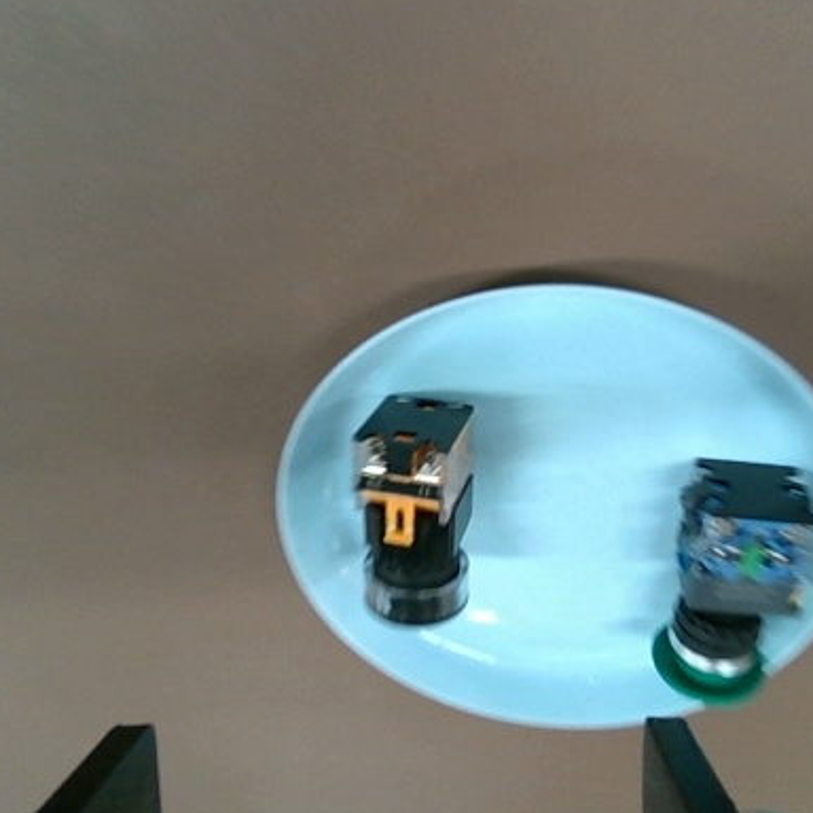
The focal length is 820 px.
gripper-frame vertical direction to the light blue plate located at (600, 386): up
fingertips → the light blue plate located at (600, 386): 12.6 cm
